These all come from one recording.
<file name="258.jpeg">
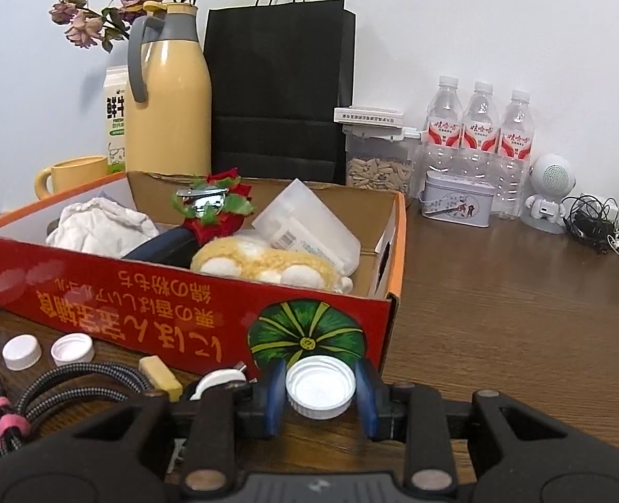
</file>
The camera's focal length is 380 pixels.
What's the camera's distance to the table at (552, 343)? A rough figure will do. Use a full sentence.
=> The range from the camera to the table at (552, 343) is 261 mm.
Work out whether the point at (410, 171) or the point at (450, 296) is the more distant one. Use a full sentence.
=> Of the point at (410, 171) and the point at (450, 296), the one with the larger depth is the point at (410, 171).
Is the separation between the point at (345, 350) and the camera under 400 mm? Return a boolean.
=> True
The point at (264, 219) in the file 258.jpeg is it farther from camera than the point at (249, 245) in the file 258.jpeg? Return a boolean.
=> True
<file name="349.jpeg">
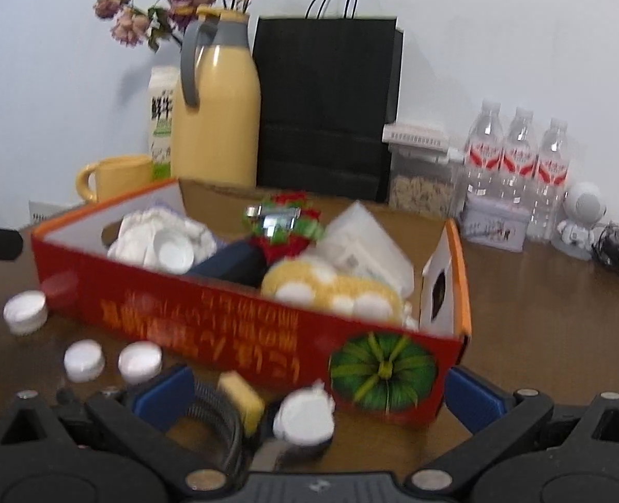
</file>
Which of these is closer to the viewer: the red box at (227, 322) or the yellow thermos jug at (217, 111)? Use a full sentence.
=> Between the red box at (227, 322) and the yellow thermos jug at (217, 111), the lens is nearest to the red box.
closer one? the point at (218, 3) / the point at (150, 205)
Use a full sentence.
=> Between the point at (150, 205) and the point at (218, 3), the nearer to the camera turns out to be the point at (150, 205).
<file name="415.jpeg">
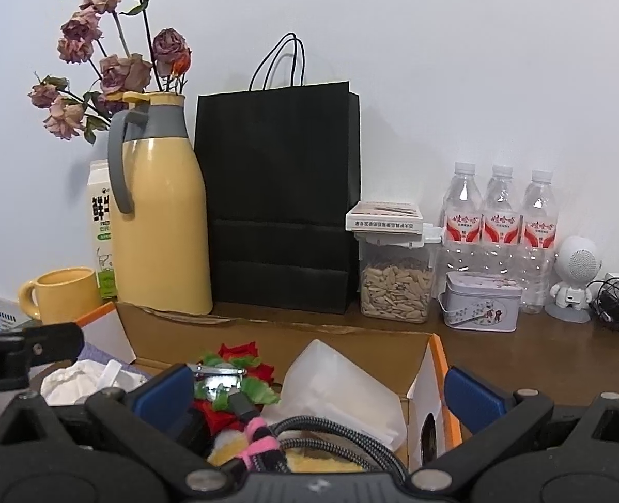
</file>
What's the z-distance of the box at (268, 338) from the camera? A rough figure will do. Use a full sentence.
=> The range from the camera to the box at (268, 338) is 344 mm.
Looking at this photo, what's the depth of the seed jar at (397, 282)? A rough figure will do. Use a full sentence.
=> Seen from the camera, the seed jar at (397, 282) lies at a depth of 512 mm.
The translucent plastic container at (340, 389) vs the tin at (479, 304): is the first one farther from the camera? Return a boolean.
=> False
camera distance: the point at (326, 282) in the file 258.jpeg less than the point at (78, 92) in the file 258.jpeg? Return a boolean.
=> True
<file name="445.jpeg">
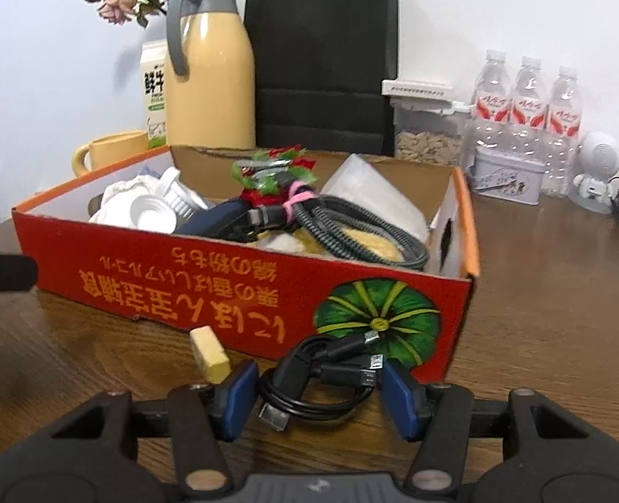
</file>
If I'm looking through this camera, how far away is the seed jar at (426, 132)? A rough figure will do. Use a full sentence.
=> The seed jar at (426, 132) is at a depth of 529 mm.
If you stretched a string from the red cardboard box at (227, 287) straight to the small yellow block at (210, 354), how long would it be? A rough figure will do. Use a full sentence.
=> Taking depth into account, the red cardboard box at (227, 287) and the small yellow block at (210, 354) are 35 mm apart.
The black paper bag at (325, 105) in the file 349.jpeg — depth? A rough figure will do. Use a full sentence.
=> The depth of the black paper bag at (325, 105) in the file 349.jpeg is 605 mm.
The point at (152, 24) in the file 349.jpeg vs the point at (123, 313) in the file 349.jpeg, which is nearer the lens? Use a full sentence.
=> Between the point at (152, 24) in the file 349.jpeg and the point at (123, 313) in the file 349.jpeg, the one more in the foreground is the point at (123, 313) in the file 349.jpeg.
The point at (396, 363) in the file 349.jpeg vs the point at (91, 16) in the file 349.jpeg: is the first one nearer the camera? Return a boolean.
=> True
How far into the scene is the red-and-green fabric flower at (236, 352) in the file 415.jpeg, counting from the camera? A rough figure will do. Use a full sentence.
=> Seen from the camera, the red-and-green fabric flower at (236, 352) in the file 415.jpeg lies at a depth of 242 mm.
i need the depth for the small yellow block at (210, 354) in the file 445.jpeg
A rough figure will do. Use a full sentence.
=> The scene depth at the small yellow block at (210, 354) in the file 445.jpeg is 182 mm.
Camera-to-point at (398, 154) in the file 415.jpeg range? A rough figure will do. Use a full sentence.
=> The point at (398, 154) in the file 415.jpeg appears at a camera distance of 607 mm.
